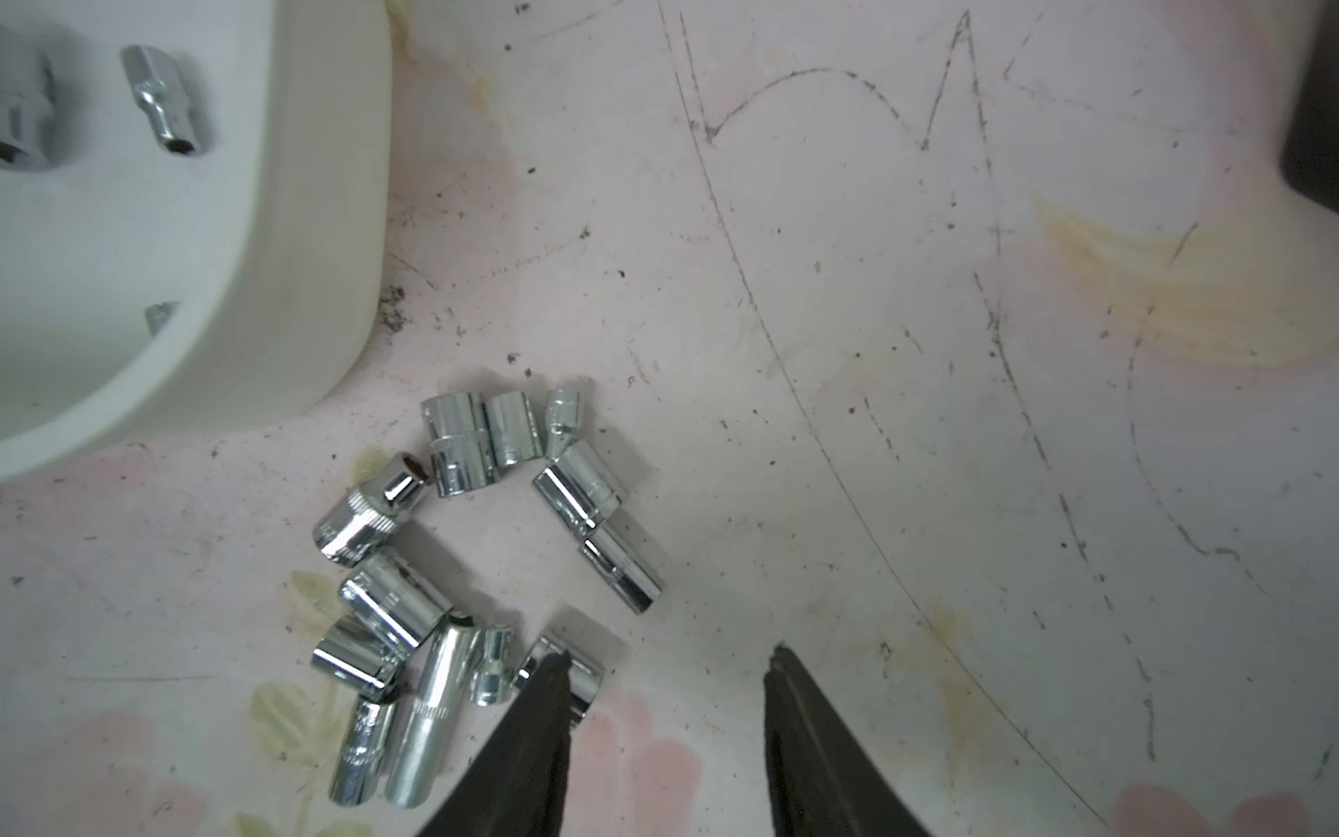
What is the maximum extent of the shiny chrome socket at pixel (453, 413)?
2.5 centimetres.

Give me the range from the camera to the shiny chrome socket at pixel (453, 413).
12.8 centimetres.

